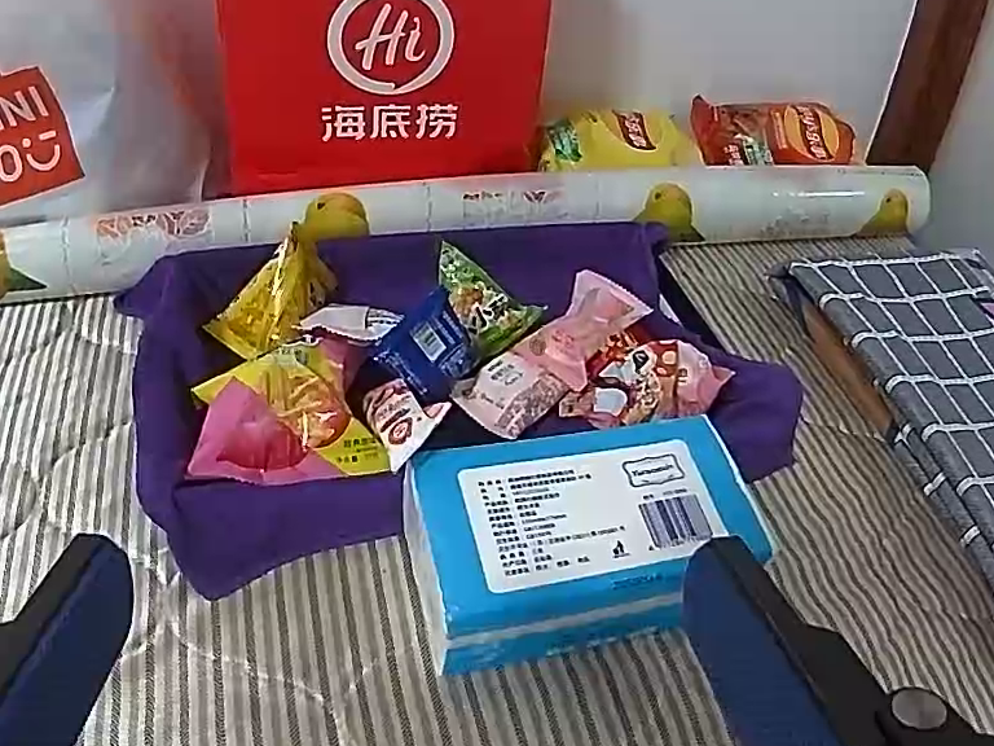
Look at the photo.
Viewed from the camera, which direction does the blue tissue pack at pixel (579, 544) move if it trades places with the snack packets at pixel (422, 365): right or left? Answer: Left.
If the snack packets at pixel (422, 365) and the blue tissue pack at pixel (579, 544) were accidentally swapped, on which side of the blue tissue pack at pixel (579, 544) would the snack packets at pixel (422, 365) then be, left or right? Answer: Right.
